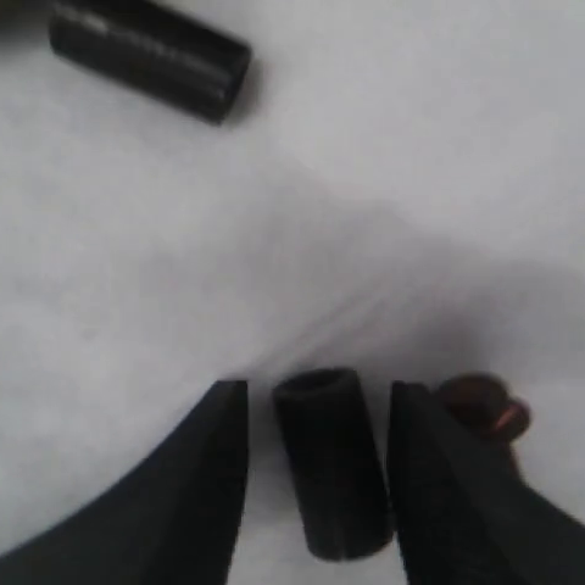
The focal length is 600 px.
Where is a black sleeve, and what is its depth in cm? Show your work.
Pixel: (333, 468)
Opposite edges: (292, 475), (377, 454)
Size in pixels = √((377 - 292)² + (475 - 454)²) = 88 px
Physical size ≈ 1.7 cm
Depth = focal length · physical size / size in pixels = 600 · 1.7 / 88 = 11.6 cm
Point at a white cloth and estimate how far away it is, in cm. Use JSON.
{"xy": [412, 183], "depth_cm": 12.9}
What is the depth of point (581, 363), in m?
0.138
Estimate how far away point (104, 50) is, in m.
0.106
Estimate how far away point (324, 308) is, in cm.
12.7
